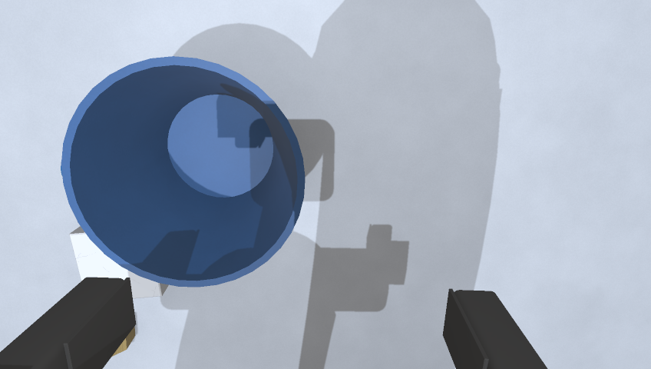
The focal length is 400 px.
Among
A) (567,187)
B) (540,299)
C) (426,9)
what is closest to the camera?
(426,9)

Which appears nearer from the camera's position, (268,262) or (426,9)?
(426,9)

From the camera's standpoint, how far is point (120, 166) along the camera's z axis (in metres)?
0.180

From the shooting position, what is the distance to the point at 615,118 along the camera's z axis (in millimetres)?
237

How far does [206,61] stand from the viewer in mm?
142

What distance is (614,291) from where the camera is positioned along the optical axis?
0.269m

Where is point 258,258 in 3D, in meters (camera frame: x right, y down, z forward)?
(-0.028, 0.031, 0.164)

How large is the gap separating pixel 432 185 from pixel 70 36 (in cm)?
21.4

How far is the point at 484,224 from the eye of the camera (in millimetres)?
250

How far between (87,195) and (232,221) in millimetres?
67

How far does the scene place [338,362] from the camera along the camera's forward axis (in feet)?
0.886

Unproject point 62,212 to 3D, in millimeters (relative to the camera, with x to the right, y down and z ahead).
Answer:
(-152, 16, 230)

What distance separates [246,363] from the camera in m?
0.265

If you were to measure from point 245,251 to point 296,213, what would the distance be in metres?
0.034

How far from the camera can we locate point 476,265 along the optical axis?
0.844 ft

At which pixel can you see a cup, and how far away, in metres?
(183, 171), 0.224 metres

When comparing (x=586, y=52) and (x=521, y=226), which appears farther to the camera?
(x=521, y=226)

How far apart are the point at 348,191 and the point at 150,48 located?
13.3 cm
